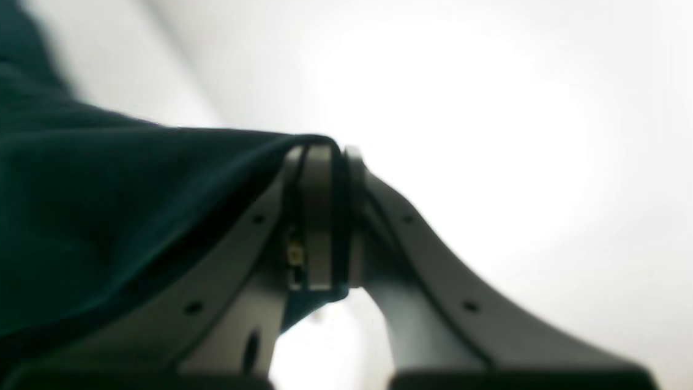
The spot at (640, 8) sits fifty centimetres from the camera.
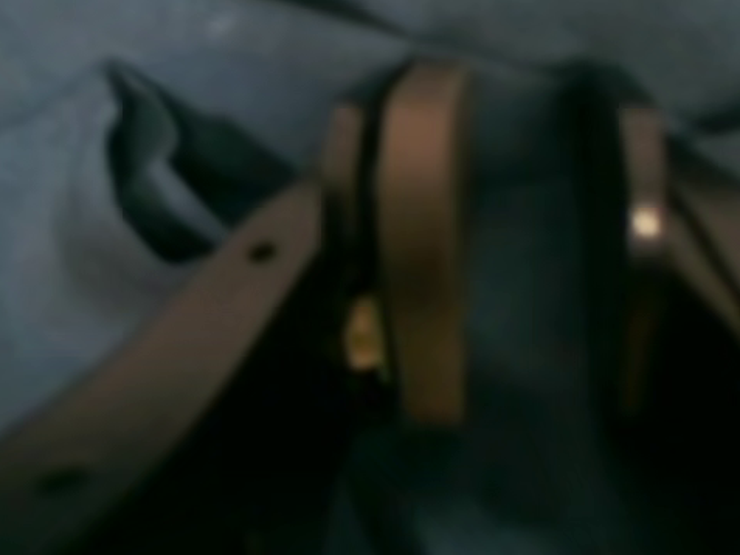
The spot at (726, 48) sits ten centimetres from the camera.
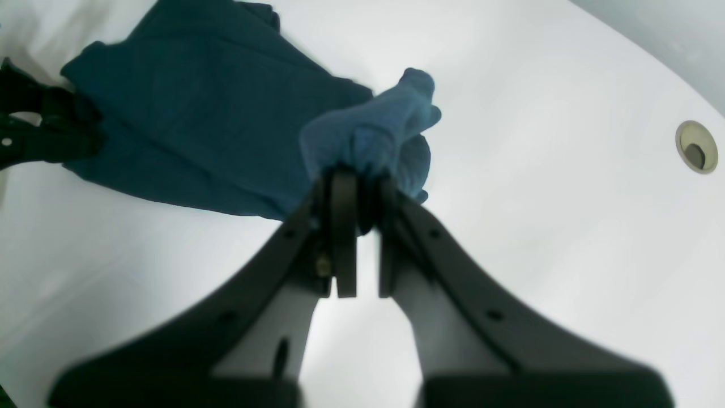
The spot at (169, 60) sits thirty-four centimetres from the camera.
